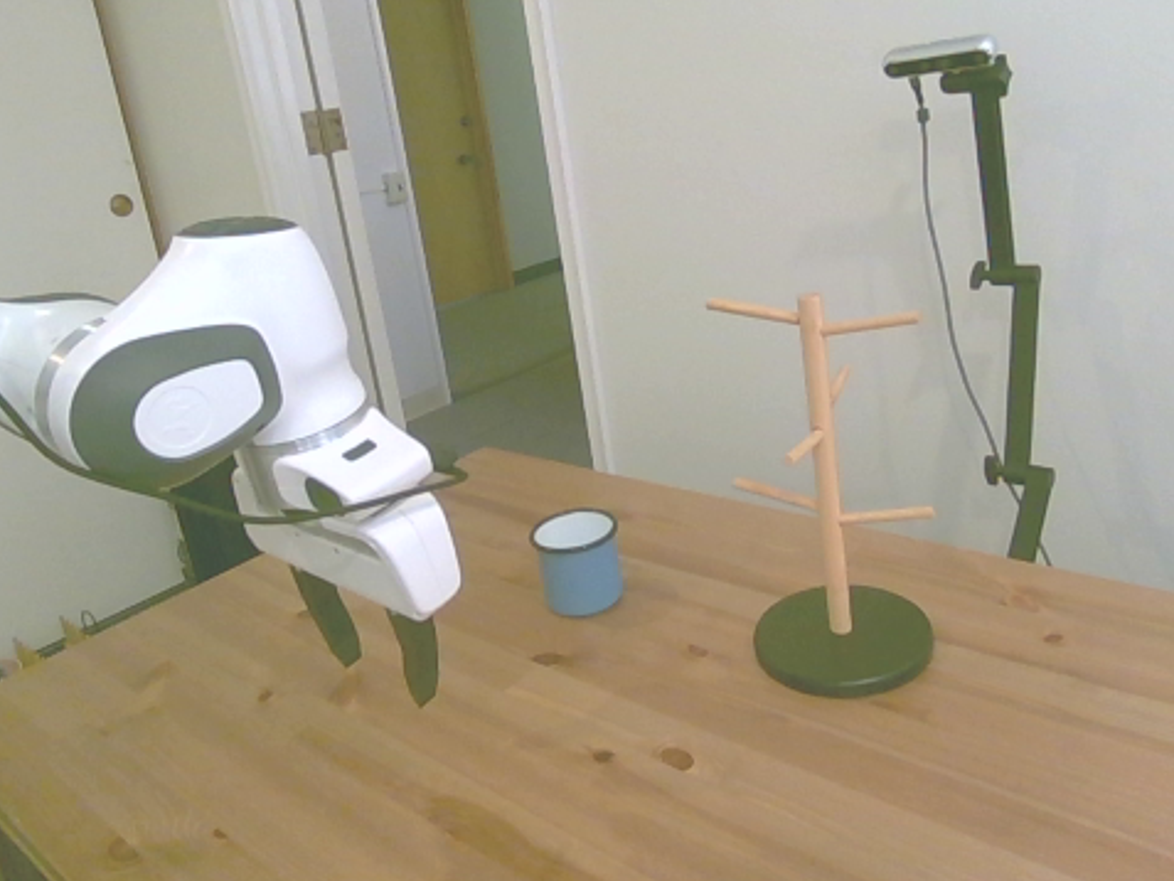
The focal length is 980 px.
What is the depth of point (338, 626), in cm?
72.4
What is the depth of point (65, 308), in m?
0.58
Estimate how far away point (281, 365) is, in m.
0.57
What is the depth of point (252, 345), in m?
0.55
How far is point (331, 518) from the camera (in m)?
0.60
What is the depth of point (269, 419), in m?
0.56
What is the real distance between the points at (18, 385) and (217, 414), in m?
0.12
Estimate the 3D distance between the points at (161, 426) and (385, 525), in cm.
14.1
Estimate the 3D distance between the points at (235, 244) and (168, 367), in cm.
8.3
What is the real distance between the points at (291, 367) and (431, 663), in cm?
23.8
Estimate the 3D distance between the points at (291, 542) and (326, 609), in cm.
6.7
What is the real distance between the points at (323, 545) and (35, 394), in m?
0.20
